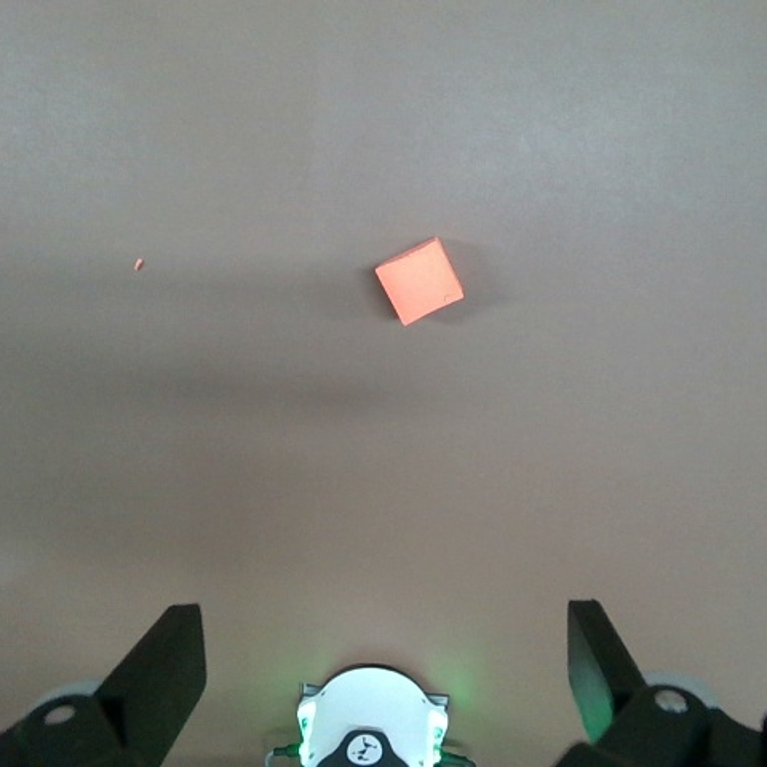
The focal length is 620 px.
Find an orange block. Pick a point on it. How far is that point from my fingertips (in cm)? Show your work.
Where the fingertips would meet: pixel (386, 611), depth ≈ 16.4 cm
Orange block: pixel (417, 278), depth ≈ 58.5 cm
Ahead = object depth - fingertip depth = 58.5 - 16.4 = 42.1 cm
Right of the fingertips ≈ 0.2 cm
Down from the fingertips ≈ -16.1 cm
Straight-line distance = √(ahead² + right² + down²) = √(42.1² + 0.2² + (-16.1)²) = 45.1 cm
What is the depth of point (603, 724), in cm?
12.0
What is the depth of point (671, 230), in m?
0.611
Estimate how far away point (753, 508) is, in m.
0.700
